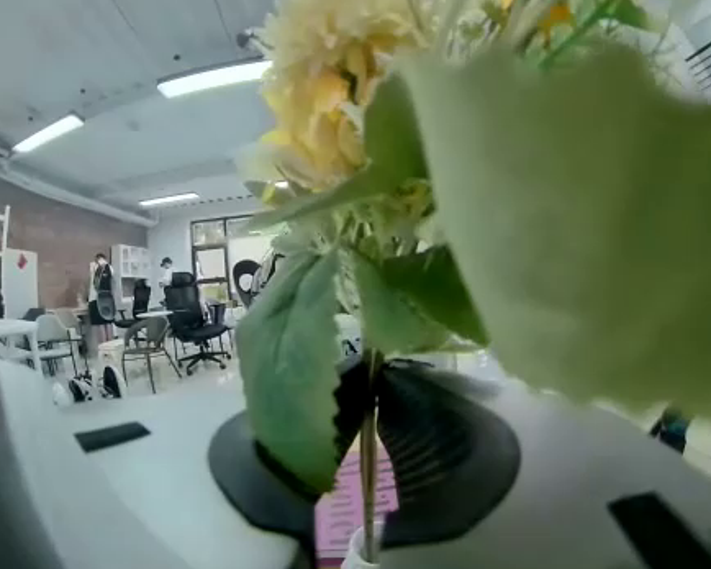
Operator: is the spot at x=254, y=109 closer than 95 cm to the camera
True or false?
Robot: false
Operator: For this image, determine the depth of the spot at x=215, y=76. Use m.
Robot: 1.301 m
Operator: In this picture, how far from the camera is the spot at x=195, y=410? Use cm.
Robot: 184.9 cm
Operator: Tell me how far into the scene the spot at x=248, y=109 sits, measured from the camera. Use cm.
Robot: 224.6 cm
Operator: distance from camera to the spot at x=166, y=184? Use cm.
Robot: 337.0 cm
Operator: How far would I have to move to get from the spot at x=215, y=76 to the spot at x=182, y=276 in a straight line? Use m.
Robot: 2.517 m
